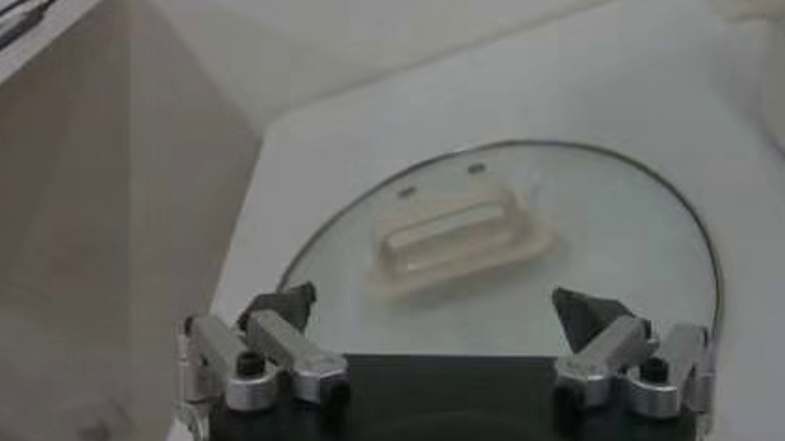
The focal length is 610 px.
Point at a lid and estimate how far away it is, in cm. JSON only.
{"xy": [510, 220], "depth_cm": 35.7}
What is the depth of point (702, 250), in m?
0.344
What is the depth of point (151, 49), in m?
0.664
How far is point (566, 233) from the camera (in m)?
0.392
